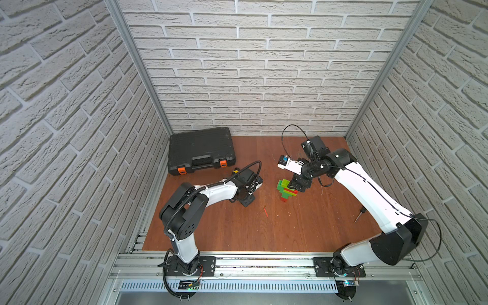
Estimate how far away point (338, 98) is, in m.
1.061
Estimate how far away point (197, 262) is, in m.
0.674
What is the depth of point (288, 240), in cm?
82.9
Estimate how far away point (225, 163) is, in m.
1.028
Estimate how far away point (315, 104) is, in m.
1.098
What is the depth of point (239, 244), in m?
0.813
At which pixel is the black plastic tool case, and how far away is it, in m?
(191, 152), 1.046 m
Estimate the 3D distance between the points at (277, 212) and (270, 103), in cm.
61.3
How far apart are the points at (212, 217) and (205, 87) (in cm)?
68.5
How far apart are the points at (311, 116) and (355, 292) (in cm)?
89.5
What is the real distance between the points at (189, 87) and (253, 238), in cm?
83.8
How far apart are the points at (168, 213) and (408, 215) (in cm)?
58.9
